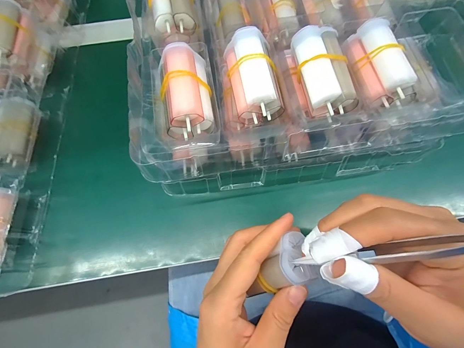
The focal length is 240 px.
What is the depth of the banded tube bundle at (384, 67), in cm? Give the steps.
Endpoints: (362, 24), (399, 104)
Actual span: about 6.6 cm
Apparent span = sqrt((399 - 362)^2 + (104 - 24)^2) = 88 px
Depth = focal length * actual span / apparent span = 240 * 6.6 / 88 = 18.0 cm
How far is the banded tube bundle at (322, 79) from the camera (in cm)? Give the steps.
Endpoints: (305, 26), (331, 121)
Actual span: about 7.4 cm
Apparent span = sqrt((331 - 305)^2 + (121 - 26)^2) = 98 px
Depth = focal length * actual span / apparent span = 240 * 7.4 / 98 = 18.1 cm
